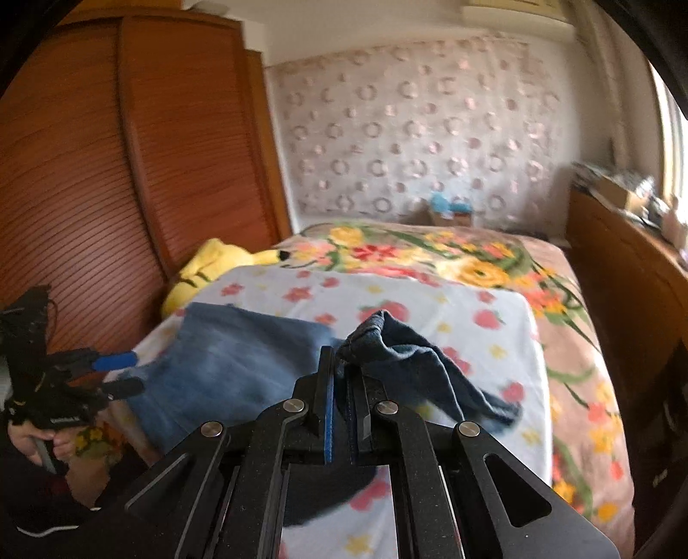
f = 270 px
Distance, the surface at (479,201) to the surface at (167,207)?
~198 centimeters
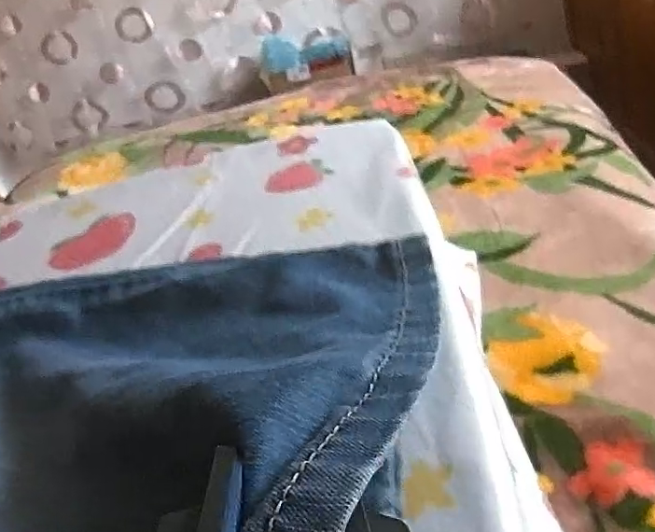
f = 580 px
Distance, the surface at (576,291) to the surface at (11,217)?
~63 centimeters
